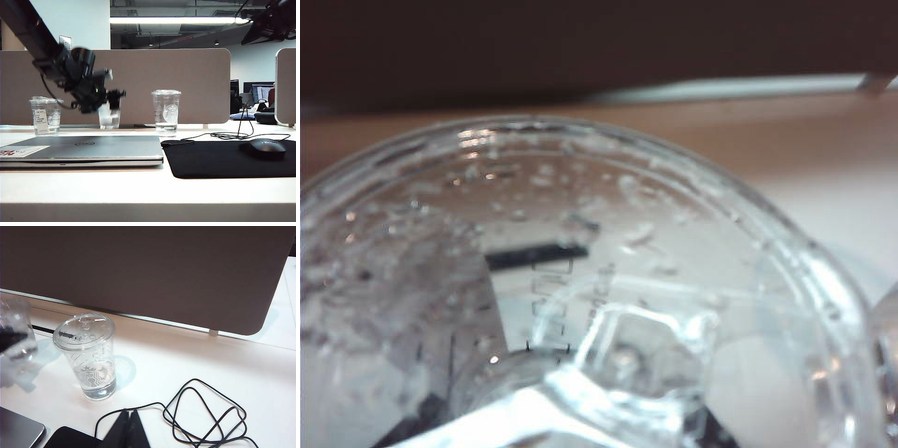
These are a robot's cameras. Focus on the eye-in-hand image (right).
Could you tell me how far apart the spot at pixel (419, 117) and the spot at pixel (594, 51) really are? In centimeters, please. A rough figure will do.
13 cm

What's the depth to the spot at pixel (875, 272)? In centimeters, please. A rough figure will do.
26 cm

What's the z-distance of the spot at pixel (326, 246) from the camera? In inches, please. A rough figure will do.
8 in

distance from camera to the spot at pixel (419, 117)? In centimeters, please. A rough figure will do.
29 cm

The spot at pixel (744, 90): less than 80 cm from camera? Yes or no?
Yes

